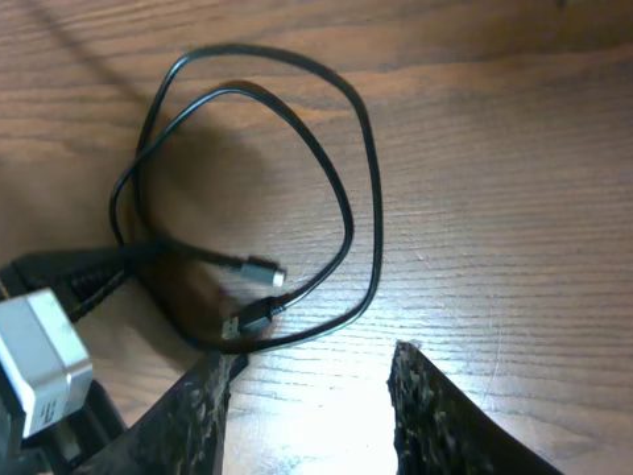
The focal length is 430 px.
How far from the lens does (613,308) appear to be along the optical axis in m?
0.212

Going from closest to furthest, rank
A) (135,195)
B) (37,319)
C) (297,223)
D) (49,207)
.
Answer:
(37,319) → (297,223) → (135,195) → (49,207)

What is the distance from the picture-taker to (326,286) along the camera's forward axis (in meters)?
0.253

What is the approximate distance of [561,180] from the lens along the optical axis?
212mm

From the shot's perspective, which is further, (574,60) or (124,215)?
(124,215)

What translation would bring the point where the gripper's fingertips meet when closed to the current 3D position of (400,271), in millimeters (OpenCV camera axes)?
(50, -16, 145)

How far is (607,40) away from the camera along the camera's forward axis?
0.200m

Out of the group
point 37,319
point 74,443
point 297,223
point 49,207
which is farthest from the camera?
point 49,207

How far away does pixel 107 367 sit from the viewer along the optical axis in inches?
12.13

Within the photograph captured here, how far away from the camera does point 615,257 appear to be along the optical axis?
0.687ft

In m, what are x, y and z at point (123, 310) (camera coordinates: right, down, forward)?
(-0.138, 0.052, 0.299)

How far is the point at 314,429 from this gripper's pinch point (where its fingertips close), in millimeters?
191

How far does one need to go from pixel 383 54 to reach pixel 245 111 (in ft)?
0.279

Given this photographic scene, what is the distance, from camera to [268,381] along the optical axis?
0.272 metres

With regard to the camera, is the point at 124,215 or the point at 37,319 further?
the point at 124,215

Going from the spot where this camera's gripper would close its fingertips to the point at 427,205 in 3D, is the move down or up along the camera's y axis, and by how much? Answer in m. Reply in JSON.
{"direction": "up", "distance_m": 0.052}

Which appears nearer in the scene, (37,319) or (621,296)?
(37,319)

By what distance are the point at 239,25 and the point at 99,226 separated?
6.53 inches

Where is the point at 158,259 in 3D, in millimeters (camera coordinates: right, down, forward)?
(-107, 15, 285)

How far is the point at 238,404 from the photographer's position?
0.280m

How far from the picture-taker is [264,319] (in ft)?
0.873

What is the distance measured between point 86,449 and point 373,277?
0.170 metres

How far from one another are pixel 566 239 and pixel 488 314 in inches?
2.09

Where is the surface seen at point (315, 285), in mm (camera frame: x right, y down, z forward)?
(-1, 29, 254)

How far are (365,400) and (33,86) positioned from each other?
12.41 inches

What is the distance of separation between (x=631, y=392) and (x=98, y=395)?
0.912 feet

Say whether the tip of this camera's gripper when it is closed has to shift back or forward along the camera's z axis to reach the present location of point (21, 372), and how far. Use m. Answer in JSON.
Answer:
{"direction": "forward", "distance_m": 0.049}
